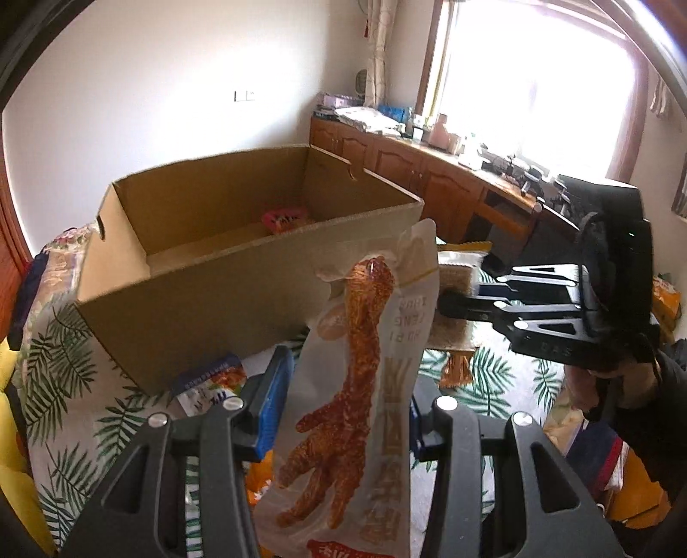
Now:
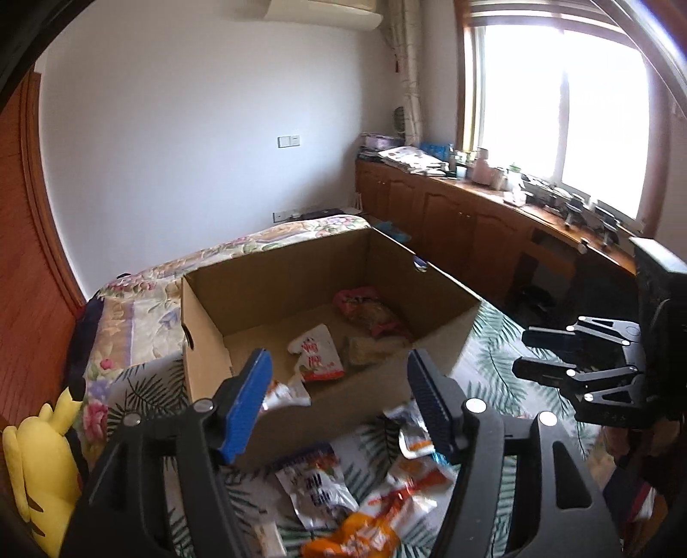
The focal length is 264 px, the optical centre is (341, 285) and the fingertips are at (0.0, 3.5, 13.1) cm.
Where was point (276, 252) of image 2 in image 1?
[208, 161]
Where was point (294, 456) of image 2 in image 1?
[199, 373]
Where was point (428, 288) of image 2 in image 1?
[362, 193]
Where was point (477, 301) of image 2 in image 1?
[413, 201]
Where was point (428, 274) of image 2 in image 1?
[363, 181]
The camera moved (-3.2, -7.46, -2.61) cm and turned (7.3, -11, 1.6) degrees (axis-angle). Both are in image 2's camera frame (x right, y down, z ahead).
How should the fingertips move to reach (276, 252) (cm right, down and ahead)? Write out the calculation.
Same point in image 1: (208, 161)
Lens distortion: too large to triangulate
Estimated depth ≈ 36.3 cm
Right of the camera ≈ -9.1 cm
Down from the camera ≈ -4.7 cm
Offset = (right, down, depth) - fingertips = (-9.1, -4.7, 36.3) - (0.0, 3.5, 13.1) = (-9.1, -8.2, 23.2) cm
If I closed now, would that point be between the fingertips? no
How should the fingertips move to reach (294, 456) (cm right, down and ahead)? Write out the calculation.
Same point in image 1: (199, 373)
Lens distortion: too large to triangulate
Estimated depth ≈ 22.5 cm
Right of the camera ≈ -4.7 cm
Down from the camera ≈ 17.5 cm
Offset = (right, down, depth) - fingertips = (-4.7, 17.5, 22.5) - (0.0, 3.5, 13.1) = (-4.7, 14.0, 9.4) cm
If I closed now, would that point be between the fingertips? no
